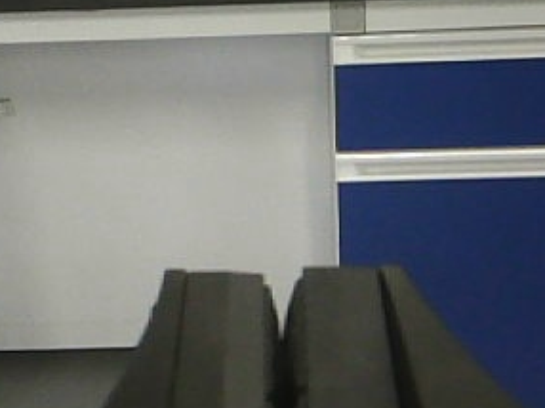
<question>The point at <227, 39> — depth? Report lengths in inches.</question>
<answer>54.5 in</answer>
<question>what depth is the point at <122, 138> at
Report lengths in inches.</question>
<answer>57.8 in</answer>
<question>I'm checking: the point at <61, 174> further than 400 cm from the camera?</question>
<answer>No</answer>
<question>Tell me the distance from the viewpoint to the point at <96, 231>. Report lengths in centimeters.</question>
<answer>154.6 cm</answer>
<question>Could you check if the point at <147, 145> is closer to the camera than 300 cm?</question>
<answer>Yes</answer>
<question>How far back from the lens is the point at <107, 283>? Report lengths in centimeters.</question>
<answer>158.9 cm</answer>
